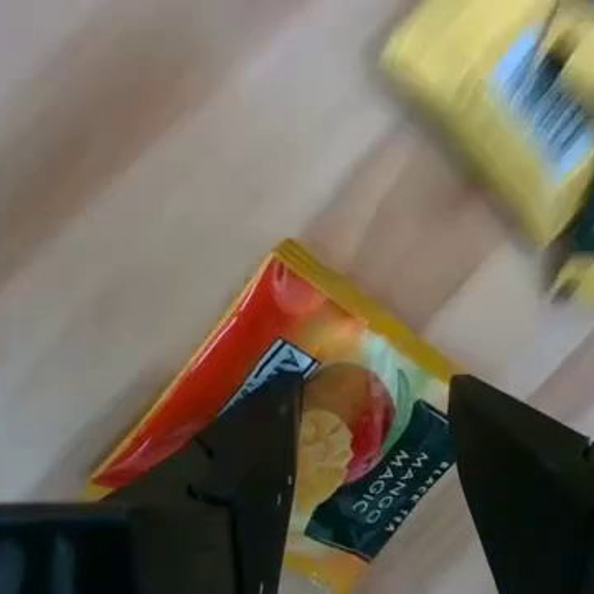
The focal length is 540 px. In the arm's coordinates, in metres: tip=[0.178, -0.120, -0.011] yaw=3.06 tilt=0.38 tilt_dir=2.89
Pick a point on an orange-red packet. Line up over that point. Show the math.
Orange-red packet: at (360, 416)
Going straight down, the gripper lands at: (377, 395)
Error right in the picture ~ -0.007 m
Error up in the picture ~ 0.000 m
Picture right, in the arm's axes = (cos(yaw), sin(yaw)) = (cos(3.06), sin(3.06)) = (-0.997, 0.082)
Picture up, in the arm's axes = (-sin(yaw), cos(yaw)) = (-0.082, -0.997)
Move = error right * picture right + error up * picture up = -0.007 * (-0.997, 0.082) + 0.000 * (-0.082, -0.997) = (0.007, -0.001) m
New position = tip + move = (0.178, -0.120) + (0.007, -0.001) = (0.185, -0.121) m
Length of the move = sqrt(0.007**2 + (-0.001)**2) = 0.007 m
Lined up before moving (within 0.02 m)? 0.007 < 0.02, so yes
